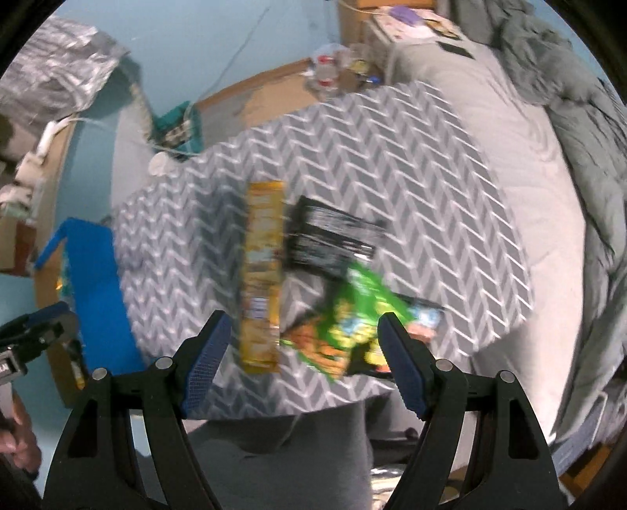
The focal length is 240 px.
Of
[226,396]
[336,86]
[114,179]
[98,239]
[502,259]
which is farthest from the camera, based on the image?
[336,86]

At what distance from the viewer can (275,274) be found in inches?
9.91

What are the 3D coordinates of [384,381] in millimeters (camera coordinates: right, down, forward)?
(94, 149, 243)

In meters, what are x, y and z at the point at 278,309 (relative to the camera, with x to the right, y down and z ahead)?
(-0.026, 0.059, 0.251)

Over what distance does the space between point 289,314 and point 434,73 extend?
83.3 centimetres

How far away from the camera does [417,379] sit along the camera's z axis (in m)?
0.066

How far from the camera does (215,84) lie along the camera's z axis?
1.052 m

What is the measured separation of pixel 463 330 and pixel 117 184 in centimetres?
116.2

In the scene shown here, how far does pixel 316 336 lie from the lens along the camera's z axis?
221 millimetres

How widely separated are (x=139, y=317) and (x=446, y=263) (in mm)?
444

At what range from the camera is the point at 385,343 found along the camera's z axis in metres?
0.100

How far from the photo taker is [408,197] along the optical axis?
0.871 ft

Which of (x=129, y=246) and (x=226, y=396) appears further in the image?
(x=129, y=246)

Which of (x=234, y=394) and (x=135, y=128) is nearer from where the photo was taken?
(x=234, y=394)

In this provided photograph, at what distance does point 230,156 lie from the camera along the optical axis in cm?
31.5

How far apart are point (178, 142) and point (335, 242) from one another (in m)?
1.230

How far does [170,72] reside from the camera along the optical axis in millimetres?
836
